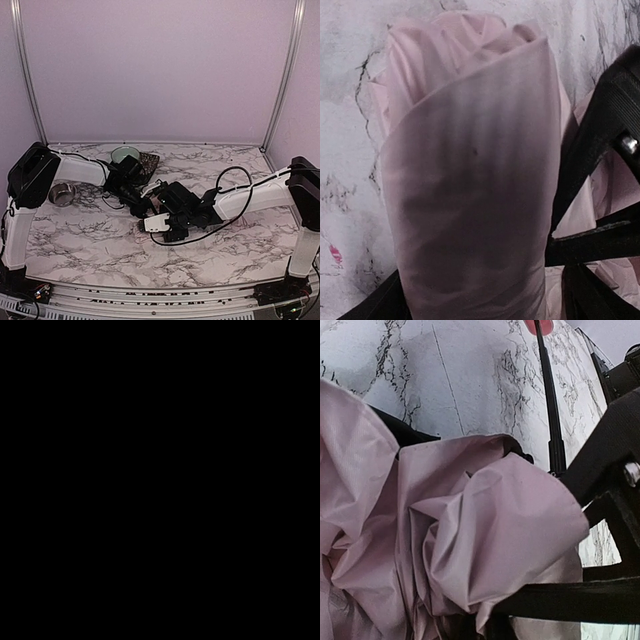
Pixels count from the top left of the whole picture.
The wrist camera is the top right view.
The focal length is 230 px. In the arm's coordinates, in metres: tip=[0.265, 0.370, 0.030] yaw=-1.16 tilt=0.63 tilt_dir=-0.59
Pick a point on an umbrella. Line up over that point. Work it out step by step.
Umbrella: at (474, 167)
Going straight down, the gripper lands at: (491, 274)
Offset right in the picture ≈ -0.011 m
Offset up in the picture ≈ 0.052 m
Picture right, in the arm's axes = (cos(yaw), sin(yaw)) = (cos(-1.16), sin(-1.16)) = (0.399, -0.917)
Picture up, in the arm's axes = (-sin(yaw), cos(yaw)) = (0.917, 0.399)
Move = offset right · picture right + offset up · picture up = -0.011 · (0.399, -0.917) + 0.052 · (0.917, 0.399) = (0.043, 0.031) m
Target = tip + move = (0.265, 0.370) + (0.043, 0.031) = (0.308, 0.401) m
Length of the move = √(0.043² + 0.031²) = 0.053 m
Lined up to begin with (within 0.02 m)? 0.053 ≥ 0.02, so no
